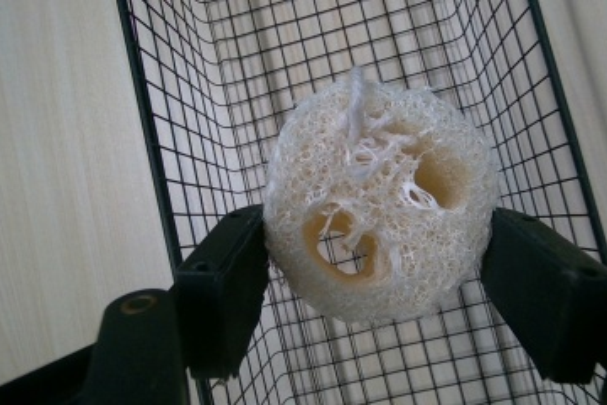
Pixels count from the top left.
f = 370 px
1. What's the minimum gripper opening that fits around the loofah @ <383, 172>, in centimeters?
5.6
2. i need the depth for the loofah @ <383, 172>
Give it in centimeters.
8.6
